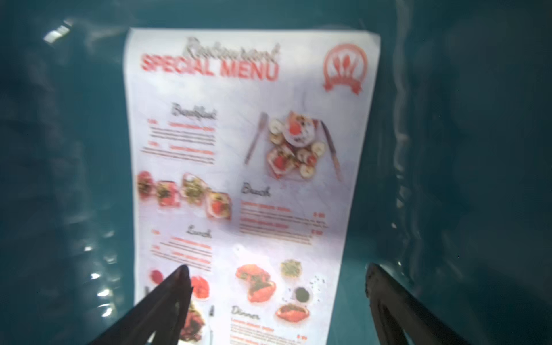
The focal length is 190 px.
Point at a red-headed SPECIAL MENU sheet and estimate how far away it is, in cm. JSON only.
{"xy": [248, 107], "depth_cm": 10.2}
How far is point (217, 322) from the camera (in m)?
0.13
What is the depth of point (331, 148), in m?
0.10
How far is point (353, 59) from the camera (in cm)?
9.0
